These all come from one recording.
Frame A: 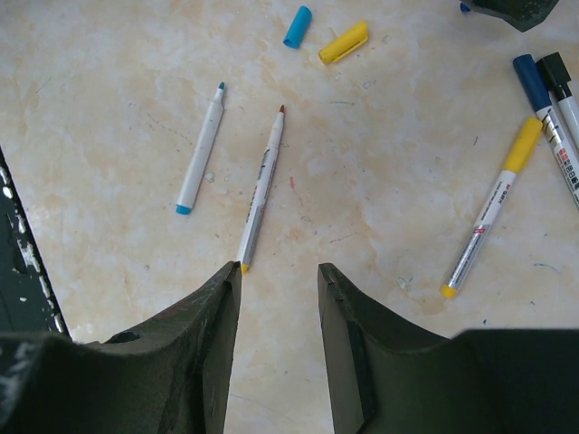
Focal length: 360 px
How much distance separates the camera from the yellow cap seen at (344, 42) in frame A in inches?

10.7 in

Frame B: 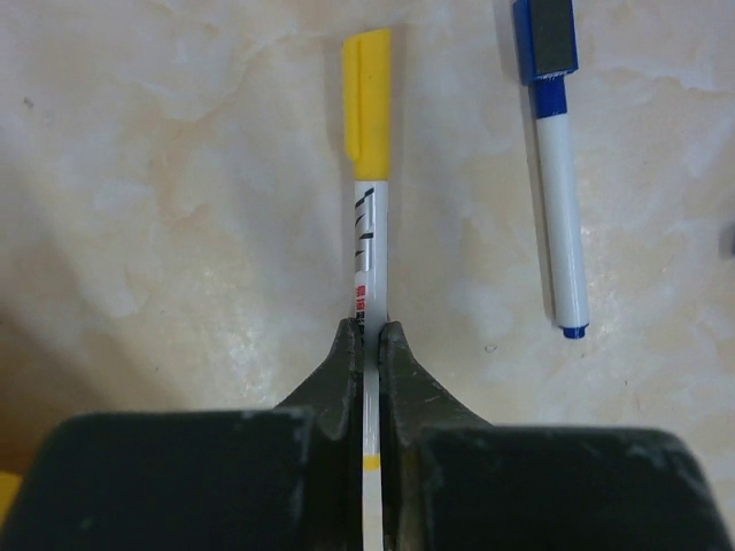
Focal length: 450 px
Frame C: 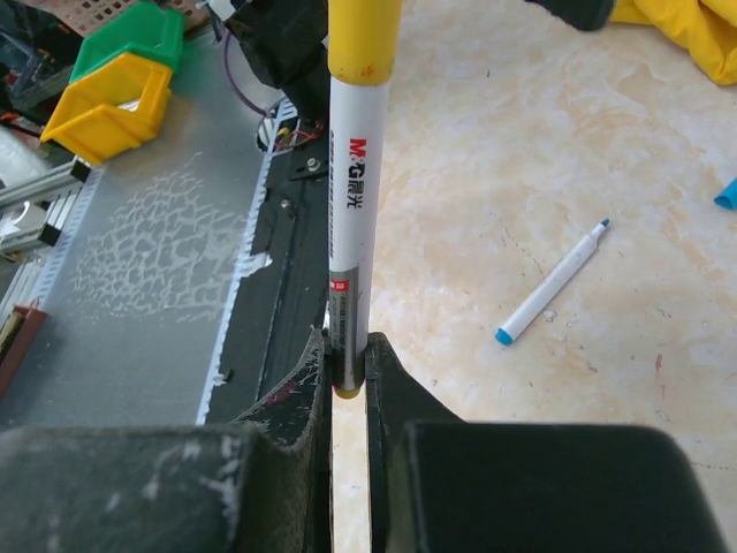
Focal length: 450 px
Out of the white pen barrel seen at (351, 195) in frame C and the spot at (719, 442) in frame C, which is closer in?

the white pen barrel seen at (351, 195) in frame C

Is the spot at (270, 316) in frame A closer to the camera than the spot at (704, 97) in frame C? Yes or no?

yes

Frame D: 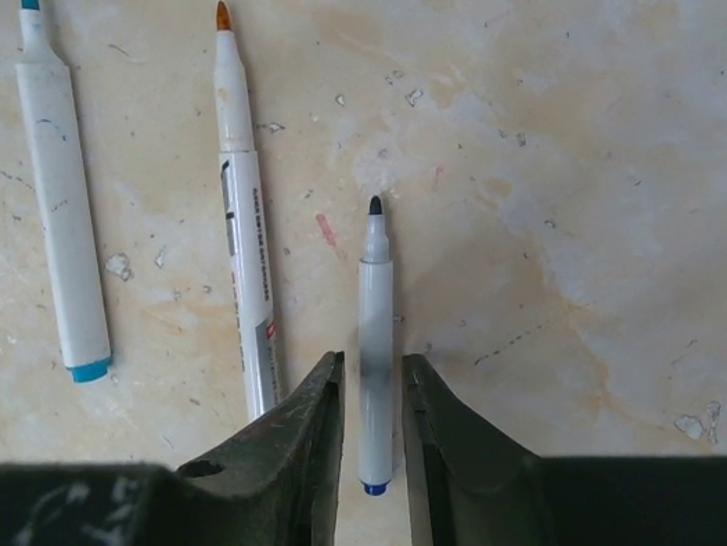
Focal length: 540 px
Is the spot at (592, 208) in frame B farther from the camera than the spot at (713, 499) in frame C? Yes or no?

no

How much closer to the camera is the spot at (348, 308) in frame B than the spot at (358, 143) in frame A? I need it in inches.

4.7 in

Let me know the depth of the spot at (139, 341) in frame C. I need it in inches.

18.8 in

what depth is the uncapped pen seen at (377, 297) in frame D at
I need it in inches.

5.7 in

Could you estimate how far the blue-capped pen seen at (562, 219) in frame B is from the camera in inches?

5.4 in

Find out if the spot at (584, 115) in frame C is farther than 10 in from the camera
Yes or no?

yes

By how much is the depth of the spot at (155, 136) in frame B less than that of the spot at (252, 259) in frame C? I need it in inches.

12.2 in

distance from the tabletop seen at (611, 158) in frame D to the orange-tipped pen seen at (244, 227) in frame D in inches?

3.7 in

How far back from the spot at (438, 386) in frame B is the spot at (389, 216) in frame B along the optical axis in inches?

2.2 in

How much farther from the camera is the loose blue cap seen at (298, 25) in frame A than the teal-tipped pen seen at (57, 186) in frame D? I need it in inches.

4.9 in

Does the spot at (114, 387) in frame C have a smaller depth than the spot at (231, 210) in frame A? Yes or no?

no

